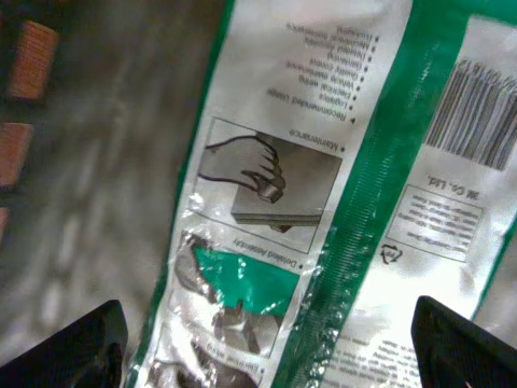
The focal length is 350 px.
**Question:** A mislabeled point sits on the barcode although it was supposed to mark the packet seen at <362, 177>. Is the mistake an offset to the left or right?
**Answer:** Right.

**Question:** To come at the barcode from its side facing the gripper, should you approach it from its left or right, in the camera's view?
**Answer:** Left.

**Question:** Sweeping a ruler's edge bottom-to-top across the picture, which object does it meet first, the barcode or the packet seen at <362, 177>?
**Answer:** The packet.

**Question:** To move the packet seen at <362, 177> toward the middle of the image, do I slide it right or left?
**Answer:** Left.

